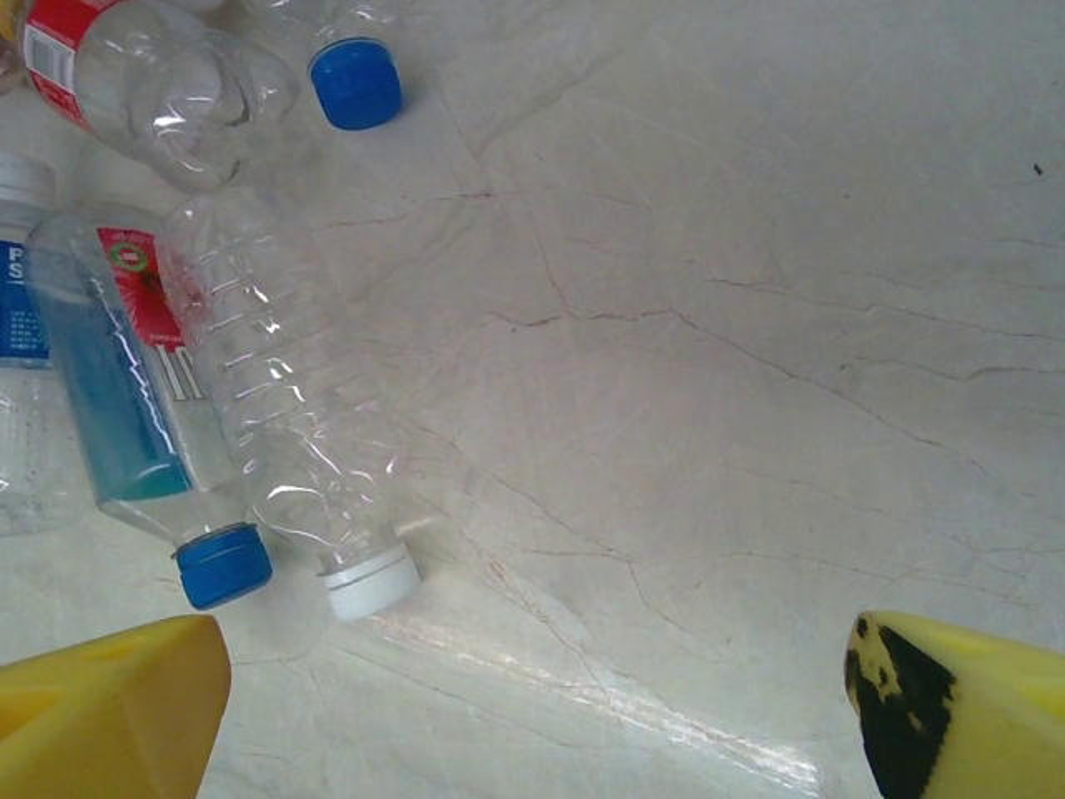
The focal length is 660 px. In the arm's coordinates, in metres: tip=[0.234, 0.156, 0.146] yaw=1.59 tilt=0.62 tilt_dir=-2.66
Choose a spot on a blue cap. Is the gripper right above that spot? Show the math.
Blue cap: pixel (353, 74)
Spot straight below the gripper: (655, 538)
Error right in the picture ~ -0.096 m
Error up in the picture ~ 0.163 m
Picture right, in the arm's axes = (cos(yaw), sin(yaw)) = (cos(1.59), sin(1.59)) = (-0.019, 1.000)
Picture up, in the arm's axes = (-sin(yaw), cos(yaw)) = (-1.000, -0.019)
Move = error right * picture right + error up * picture up = -0.096 * (-0.019, 1.000) + 0.163 * (-1.000, -0.019) = (-0.161, -0.099) m
New position = tip + move = (0.234, 0.156) + (-0.161, -0.099) = (0.073, 0.057) m
Distance to move = sqrt((-0.161)**2 + (-0.099)**2) = 0.189 m
Lined up (within 0.02 m)? 0.189 >= 0.02, so no
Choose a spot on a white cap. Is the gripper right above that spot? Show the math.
White cap: pixel (363, 590)
Spot straight below the gripper: (655, 538)
Error right in the picture ~ -0.095 m
Error up in the picture ~ -0.016 m
Picture right, in the arm's axes = (cos(yaw), sin(yaw)) = (cos(1.59), sin(1.59)) = (-0.019, 1.000)
Picture up, in the arm's axes = (-sin(yaw), cos(yaw)) = (-1.000, -0.019)
Move = error right * picture right + error up * picture up = -0.095 * (-0.019, 1.000) + (-0.016) * (-1.000, -0.019) = (0.018, -0.095) m
New position = tip + move = (0.234, 0.156) + (0.018, -0.095) = (0.252, 0.061) m
Distance to move = sqrt(0.018**2 + (-0.095)**2) = 0.097 m
Lined up (within 0.02 m)? 0.097 >= 0.02, so no
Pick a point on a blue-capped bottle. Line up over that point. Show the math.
Blue-capped bottle: pixel (163, 475)
Spot straight below the gripper: (655, 538)
Error right in the picture ~ -0.167 m
Error up in the picture ~ 0.023 m
Picture right, in the arm's axes = (cos(yaw), sin(yaw)) = (cos(1.59), sin(1.59)) = (-0.019, 1.000)
Picture up, in the arm's axes = (-sin(yaw), cos(yaw)) = (-1.000, -0.019)
Move = error right * picture right + error up * picture up = -0.167 * (-0.019, 1.000) + 0.023 * (-1.000, -0.019) = (-0.020, -0.167) m
New position = tip + move = (0.234, 0.156) + (-0.020, -0.167) = (0.214, -0.011) m
Distance to move = sqrt((-0.020)**2 + (-0.167)**2) = 0.168 m
Lined up before moving (within 0.02 m)? 0.168 >= 0.02, so no
